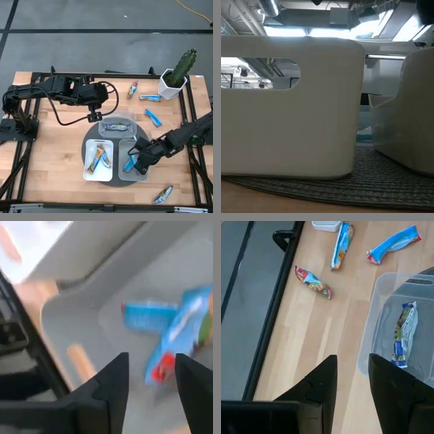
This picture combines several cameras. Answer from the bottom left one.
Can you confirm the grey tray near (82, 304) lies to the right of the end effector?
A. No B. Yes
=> A. No
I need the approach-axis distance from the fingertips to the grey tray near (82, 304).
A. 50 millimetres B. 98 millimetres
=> B. 98 millimetres
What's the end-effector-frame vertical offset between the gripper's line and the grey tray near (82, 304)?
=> Up by 8 millimetres.
